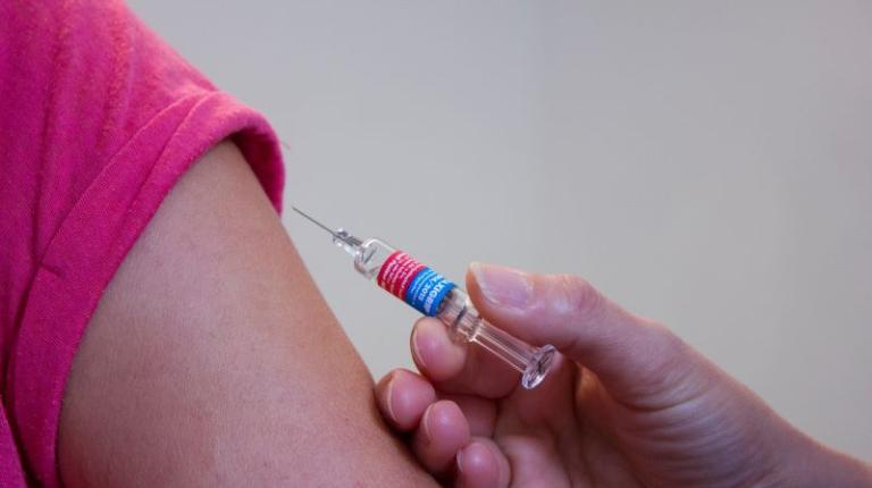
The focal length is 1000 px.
Prompt: quick check: the syringe at (439,302) or the point at (140,135) closer to cam?
Response: The point at (140,135).

Prompt: Could you estimate how far the red label on syringe at (413,283) is from the camera? Round it. Write numbers in words.
Response: Twenty-nine centimetres.

Prompt: If I'm looking through this camera, how far away is the point at (226,223)? Round it. Write numbers in words.
Response: Twenty-six centimetres.

Prompt: So is the point at (70,212) further from the camera than 43 centimetres, would you say? Reply YES or NO.
Response: NO.

Prompt: Estimate how far from the lens the point at (281,305) is. Round it. Write numbers in words.
Response: Twenty-six centimetres.

